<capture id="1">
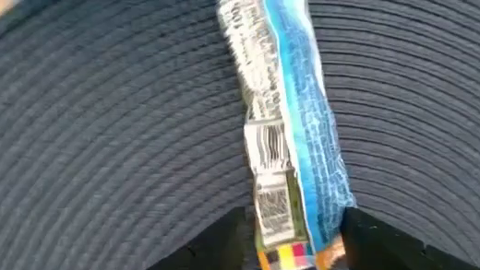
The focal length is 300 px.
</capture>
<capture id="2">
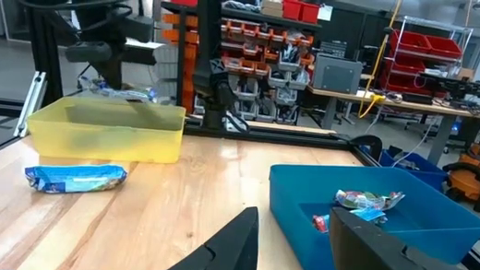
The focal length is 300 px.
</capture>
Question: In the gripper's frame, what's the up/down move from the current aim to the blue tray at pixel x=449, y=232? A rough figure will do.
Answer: Down: 143 mm

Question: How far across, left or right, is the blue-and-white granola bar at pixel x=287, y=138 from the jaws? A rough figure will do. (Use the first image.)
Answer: Left: 4 mm

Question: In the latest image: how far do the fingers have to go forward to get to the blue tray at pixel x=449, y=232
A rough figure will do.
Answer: 212 mm

